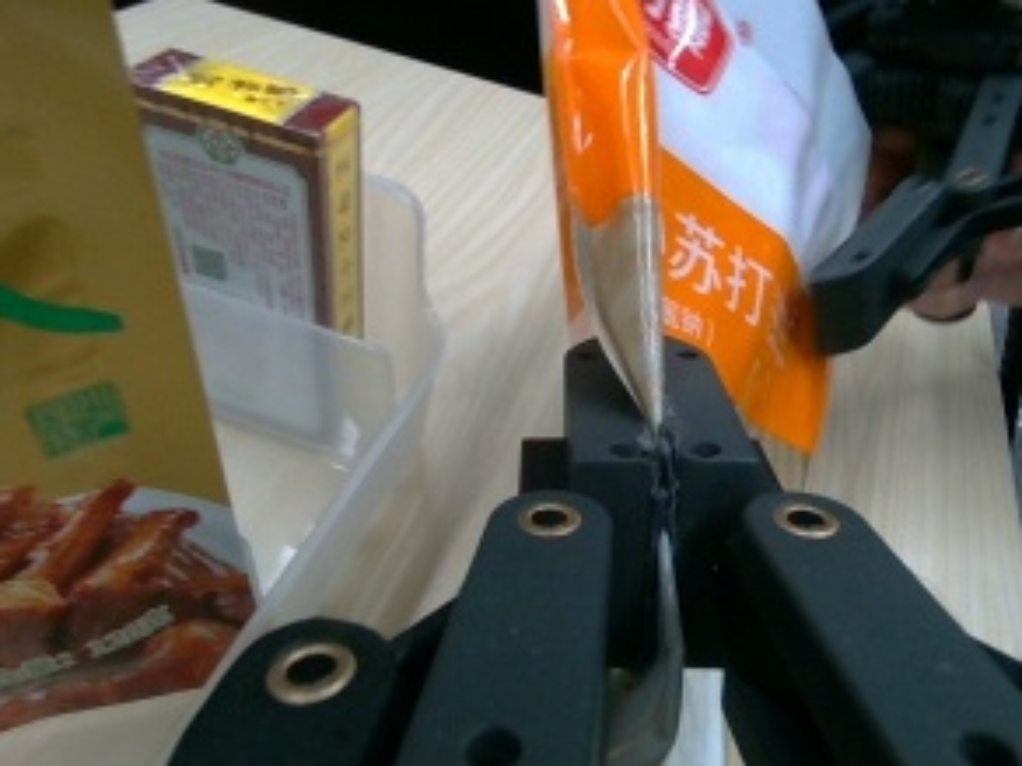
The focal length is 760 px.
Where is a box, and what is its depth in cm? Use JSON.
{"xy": [250, 134], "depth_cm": 20.0}
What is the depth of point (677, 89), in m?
0.13
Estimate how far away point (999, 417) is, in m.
0.34
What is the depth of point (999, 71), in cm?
21.3
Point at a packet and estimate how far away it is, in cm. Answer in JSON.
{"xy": [729, 131], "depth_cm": 14.5}
